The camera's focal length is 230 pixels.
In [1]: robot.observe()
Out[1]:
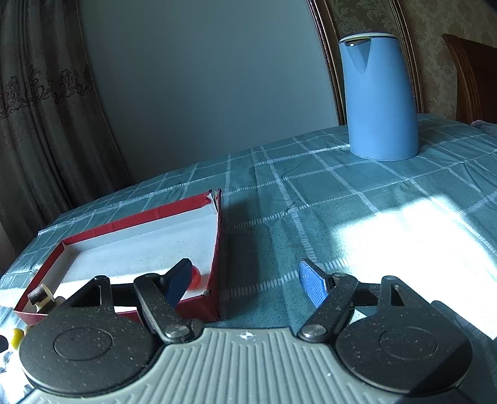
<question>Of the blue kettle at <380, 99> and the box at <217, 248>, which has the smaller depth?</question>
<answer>Of the two, the blue kettle at <380, 99> and the box at <217, 248>, the one nearest the camera is the box.</answer>
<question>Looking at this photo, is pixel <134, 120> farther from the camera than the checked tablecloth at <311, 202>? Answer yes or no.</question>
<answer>Yes.</answer>
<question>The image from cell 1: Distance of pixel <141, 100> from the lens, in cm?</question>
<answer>Pixel <141, 100> sits 108.3 cm from the camera.</answer>
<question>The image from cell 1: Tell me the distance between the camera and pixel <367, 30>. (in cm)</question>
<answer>From where the picture was taken, pixel <367, 30> is about 63.6 cm away.</answer>
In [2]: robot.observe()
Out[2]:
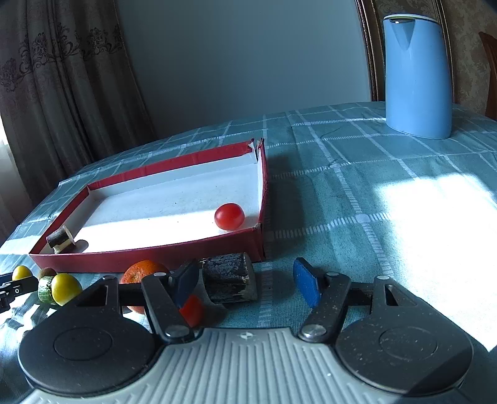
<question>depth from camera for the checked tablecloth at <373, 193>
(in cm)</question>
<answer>The distance from the camera to the checked tablecloth at <373, 193> comes out to 22.0 cm.</answer>
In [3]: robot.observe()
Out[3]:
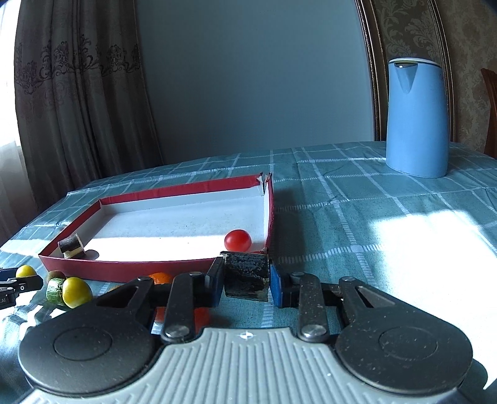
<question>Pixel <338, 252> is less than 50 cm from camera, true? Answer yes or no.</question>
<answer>Yes.</answer>
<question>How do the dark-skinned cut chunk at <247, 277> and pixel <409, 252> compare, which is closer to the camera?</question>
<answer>Between the dark-skinned cut chunk at <247, 277> and pixel <409, 252>, the one closer to the camera is the dark-skinned cut chunk at <247, 277>.</answer>
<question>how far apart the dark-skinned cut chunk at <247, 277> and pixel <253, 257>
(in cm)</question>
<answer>Pixel <253, 257> lies at a distance from the dark-skinned cut chunk at <247, 277> of about 1.3 cm.</answer>
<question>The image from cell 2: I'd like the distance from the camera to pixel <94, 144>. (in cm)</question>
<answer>Pixel <94, 144> has a depth from the camera of 94.6 cm.</answer>
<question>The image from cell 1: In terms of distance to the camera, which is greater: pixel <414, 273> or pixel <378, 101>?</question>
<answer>Between pixel <414, 273> and pixel <378, 101>, the object deeper in the scene is pixel <378, 101>.</answer>
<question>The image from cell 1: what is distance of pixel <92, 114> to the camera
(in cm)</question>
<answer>The distance between the lens and pixel <92, 114> is 108.9 cm.</answer>
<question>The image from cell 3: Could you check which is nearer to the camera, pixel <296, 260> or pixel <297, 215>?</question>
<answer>When pixel <296, 260> and pixel <297, 215> are compared by distance to the camera, the closer is pixel <296, 260>.</answer>
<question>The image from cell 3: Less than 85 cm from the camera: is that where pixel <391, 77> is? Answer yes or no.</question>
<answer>Yes.</answer>
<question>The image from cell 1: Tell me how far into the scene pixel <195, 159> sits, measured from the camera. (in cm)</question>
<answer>The distance between the lens and pixel <195, 159> is 120.4 cm.</answer>
